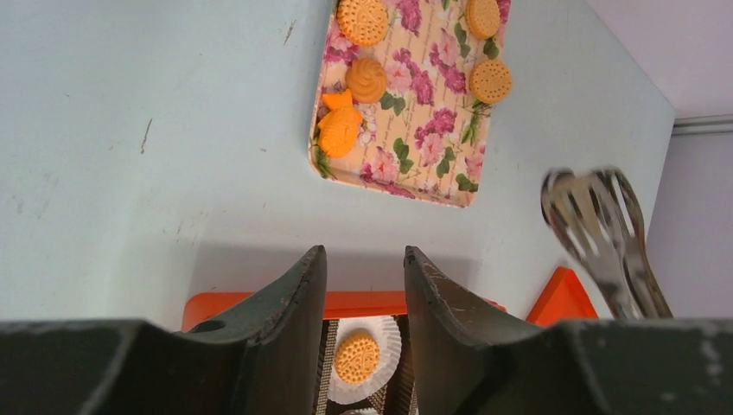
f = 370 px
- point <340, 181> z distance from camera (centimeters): 33
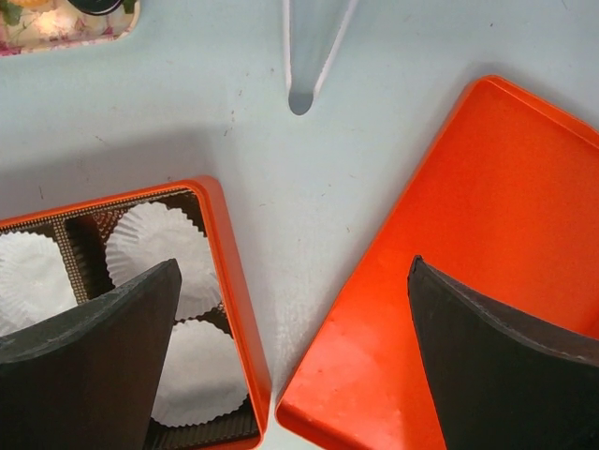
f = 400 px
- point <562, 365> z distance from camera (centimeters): 6
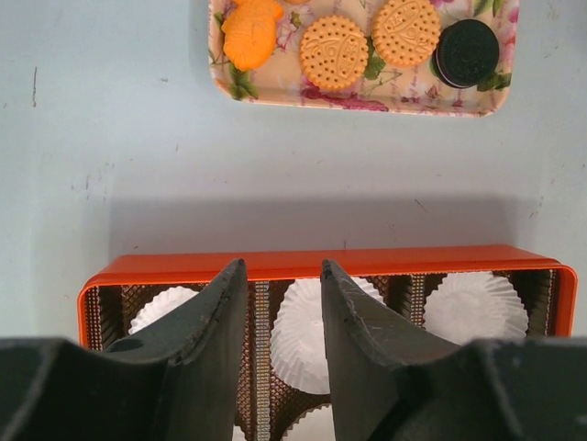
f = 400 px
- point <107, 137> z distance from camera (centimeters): 27
